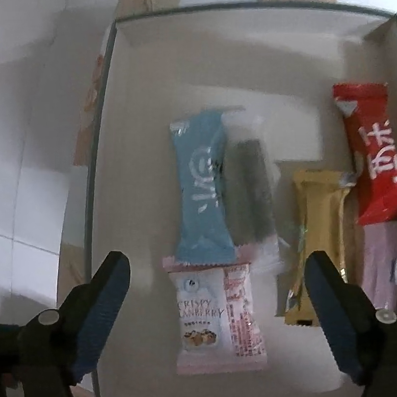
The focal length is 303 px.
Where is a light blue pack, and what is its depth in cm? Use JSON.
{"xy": [200, 188], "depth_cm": 18.8}
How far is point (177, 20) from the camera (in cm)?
19.9
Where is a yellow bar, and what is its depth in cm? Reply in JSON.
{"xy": [315, 227], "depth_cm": 17.3}
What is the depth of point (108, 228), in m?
0.203
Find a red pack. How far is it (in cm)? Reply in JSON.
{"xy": [374, 153], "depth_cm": 16.5}
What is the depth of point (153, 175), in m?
0.210
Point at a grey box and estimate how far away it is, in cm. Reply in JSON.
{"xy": [327, 13], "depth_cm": 18.2}
